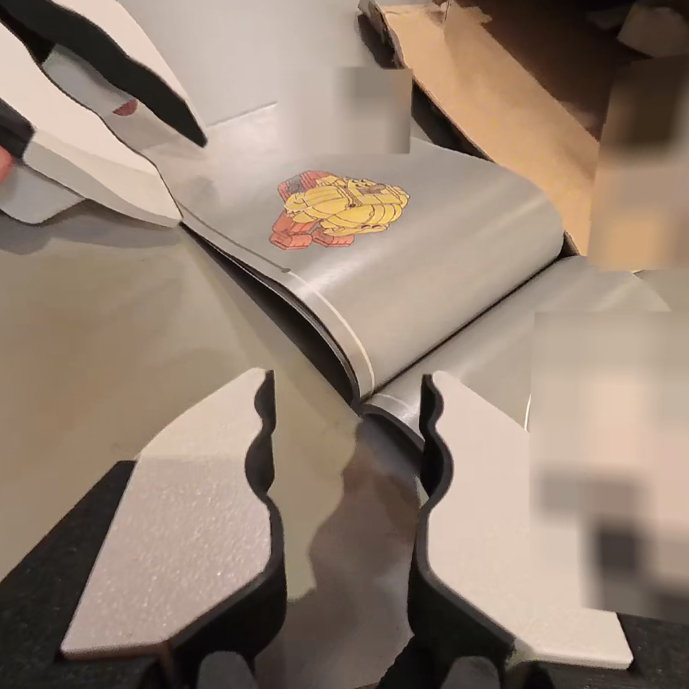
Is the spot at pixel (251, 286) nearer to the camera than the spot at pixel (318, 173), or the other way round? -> spot at pixel (251, 286)
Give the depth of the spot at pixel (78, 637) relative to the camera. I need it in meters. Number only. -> 0.059
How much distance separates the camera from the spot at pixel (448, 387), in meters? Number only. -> 0.118
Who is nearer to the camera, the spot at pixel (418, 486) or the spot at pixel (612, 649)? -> spot at pixel (612, 649)
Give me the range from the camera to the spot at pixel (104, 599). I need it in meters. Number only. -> 0.063
